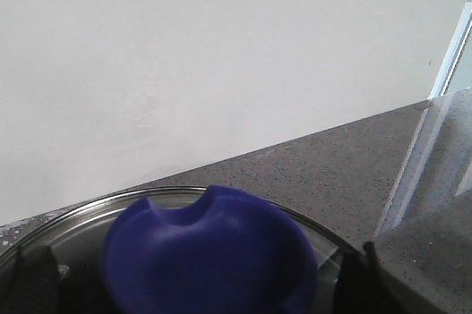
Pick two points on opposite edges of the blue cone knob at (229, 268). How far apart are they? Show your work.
Real size ≈ 6.1 cm
Endpoints: (108, 290), (313, 254)
Size in the image = √((313 - 108)² + (290 - 254)²) = 208 px
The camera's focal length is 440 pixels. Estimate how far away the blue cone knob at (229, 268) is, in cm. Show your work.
Distance from the camera = focal length · real size / size in the image = 440 · 6.1 / 208 = 12.9 cm
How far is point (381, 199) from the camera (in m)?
0.472
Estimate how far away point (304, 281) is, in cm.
12.4
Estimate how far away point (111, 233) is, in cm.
13.4
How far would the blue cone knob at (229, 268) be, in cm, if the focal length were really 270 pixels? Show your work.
Distance from the camera = focal length · real size / size in the image = 270 · 6.1 / 208 = 7.9 cm
